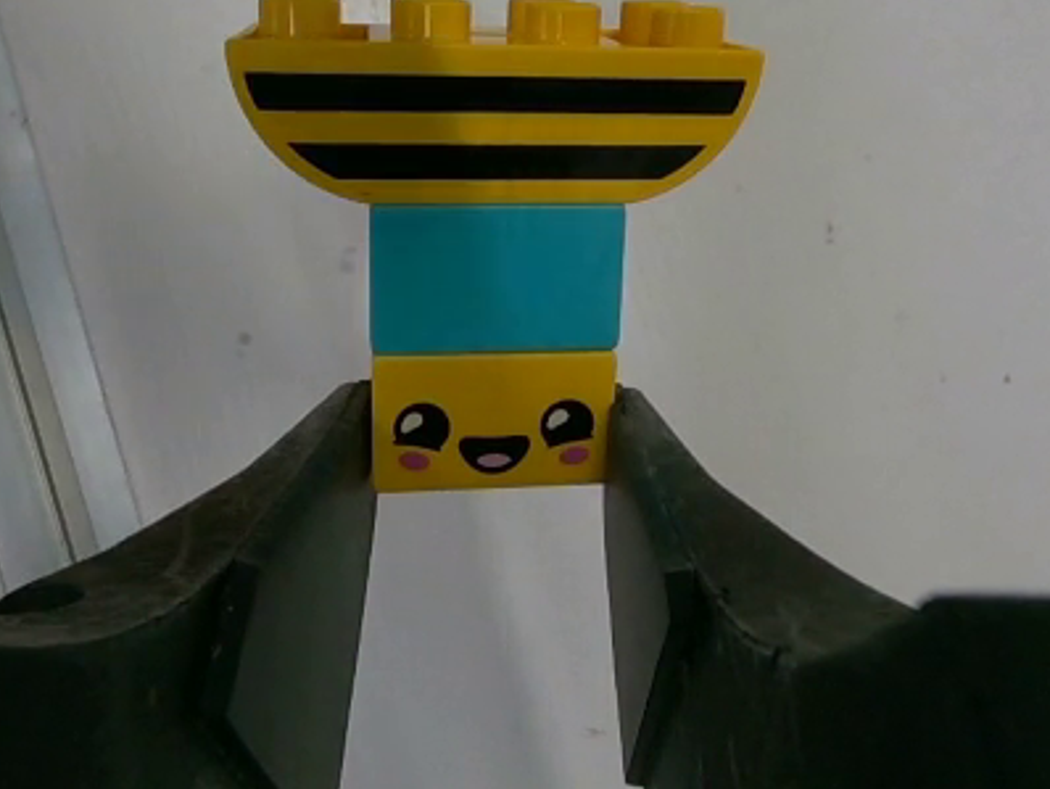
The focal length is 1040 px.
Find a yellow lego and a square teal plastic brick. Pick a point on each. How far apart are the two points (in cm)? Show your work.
Yellow lego: pixel (468, 420), depth ≈ 13.4 cm
Square teal plastic brick: pixel (468, 275), depth ≈ 12.9 cm
Gap across the image ≈ 1.9 cm
Depth gap = 13.4 − 12.9 = 0.5 cm
Straight-line distance = √(gap across the image² + depth gap²) = √(1.9² + 0.5²) = 2.0 cm
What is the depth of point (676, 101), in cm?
12.5
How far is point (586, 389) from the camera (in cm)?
13.4
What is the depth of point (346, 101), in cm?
12.0
